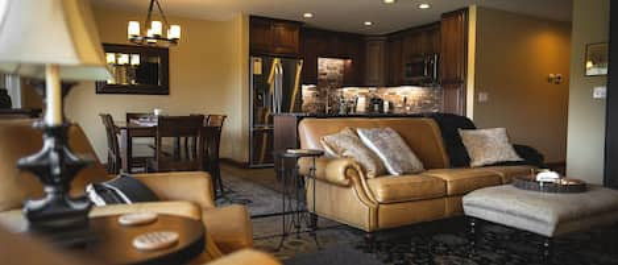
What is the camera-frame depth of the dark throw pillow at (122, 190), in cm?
180.3
